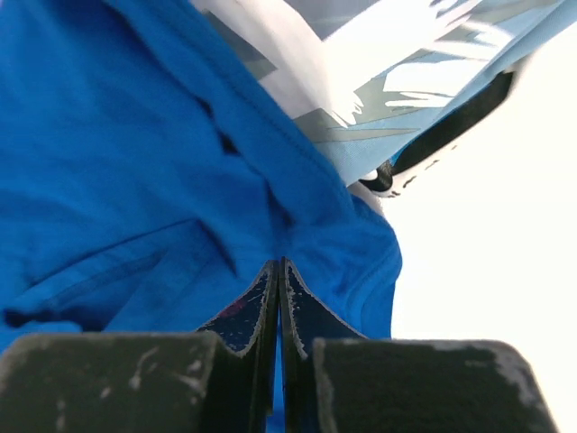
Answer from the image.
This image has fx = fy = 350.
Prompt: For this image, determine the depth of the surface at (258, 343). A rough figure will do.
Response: about 0.07 metres

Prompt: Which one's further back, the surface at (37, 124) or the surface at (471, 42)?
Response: the surface at (37, 124)

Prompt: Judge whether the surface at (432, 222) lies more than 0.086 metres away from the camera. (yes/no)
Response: yes

